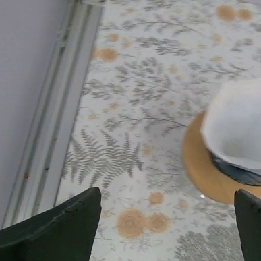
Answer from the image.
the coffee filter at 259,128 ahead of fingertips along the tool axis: 12.1 centimetres.
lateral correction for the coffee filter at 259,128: Right.
